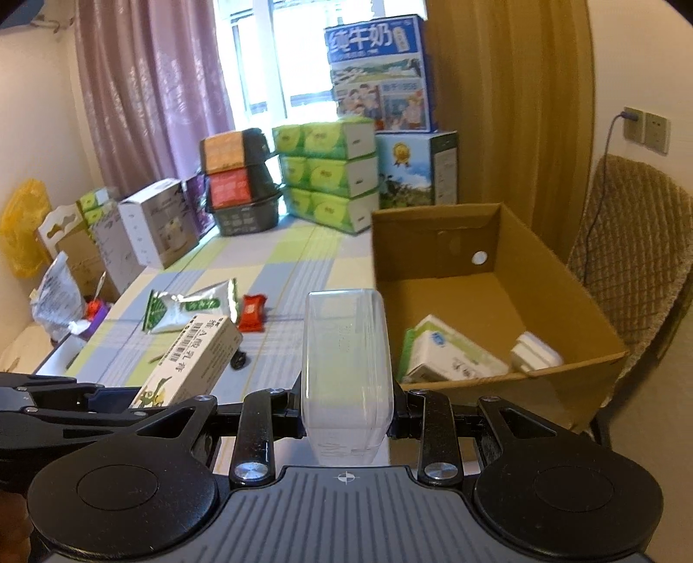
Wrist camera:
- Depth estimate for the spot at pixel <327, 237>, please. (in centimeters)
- 71.1cm
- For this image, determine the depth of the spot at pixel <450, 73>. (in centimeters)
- 61.6cm
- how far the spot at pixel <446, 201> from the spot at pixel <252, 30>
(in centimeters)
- 157.7cm
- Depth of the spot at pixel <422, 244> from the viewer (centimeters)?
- 49.5cm
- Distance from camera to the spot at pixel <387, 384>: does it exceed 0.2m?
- no
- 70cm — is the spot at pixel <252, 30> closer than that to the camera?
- no
